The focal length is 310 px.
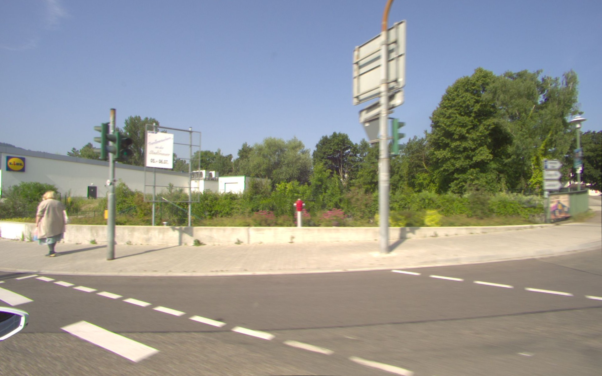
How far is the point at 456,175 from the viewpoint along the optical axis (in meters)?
39.5

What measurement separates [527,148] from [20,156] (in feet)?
214

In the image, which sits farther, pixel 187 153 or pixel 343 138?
pixel 343 138

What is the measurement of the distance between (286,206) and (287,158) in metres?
39.3

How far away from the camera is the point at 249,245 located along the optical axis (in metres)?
8.70

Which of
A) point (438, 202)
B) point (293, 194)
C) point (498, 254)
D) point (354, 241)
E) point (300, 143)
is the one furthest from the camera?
point (300, 143)

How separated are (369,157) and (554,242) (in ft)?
150

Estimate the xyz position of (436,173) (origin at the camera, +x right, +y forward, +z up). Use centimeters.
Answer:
(1945, 4434, 283)

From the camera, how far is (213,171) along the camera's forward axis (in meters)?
70.1

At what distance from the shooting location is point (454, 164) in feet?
130

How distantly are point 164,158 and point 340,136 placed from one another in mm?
48084

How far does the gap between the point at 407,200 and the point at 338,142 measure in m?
33.2

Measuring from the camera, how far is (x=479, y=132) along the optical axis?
39.2 m

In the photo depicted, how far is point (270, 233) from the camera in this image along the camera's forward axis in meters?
9.01

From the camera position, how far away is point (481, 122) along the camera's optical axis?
4246 centimetres

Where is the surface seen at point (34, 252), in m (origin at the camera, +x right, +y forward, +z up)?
(-7.05, 8.13, -1.49)

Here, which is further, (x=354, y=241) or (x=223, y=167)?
(x=223, y=167)

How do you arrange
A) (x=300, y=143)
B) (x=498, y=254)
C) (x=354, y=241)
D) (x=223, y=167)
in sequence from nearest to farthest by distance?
(x=498, y=254) → (x=354, y=241) → (x=300, y=143) → (x=223, y=167)

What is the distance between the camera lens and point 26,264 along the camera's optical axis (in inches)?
270

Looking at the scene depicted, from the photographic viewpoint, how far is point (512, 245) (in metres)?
7.49

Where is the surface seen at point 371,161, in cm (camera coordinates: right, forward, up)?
(1186, 5227, 523)

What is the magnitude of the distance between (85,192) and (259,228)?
53.7m

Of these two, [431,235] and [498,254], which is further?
[431,235]
